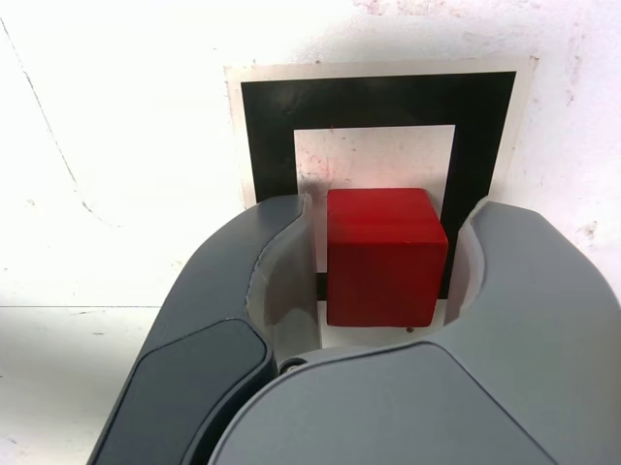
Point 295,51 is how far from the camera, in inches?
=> Roughly 5.2 in.
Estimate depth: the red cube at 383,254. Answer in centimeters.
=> That's 12.6 cm.
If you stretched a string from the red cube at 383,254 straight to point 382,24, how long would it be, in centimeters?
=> It comes to 7.7 cm.
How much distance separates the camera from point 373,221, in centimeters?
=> Its depth is about 13.5 cm.
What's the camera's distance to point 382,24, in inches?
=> Roughly 4.9 in.
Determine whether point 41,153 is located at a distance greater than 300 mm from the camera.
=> no
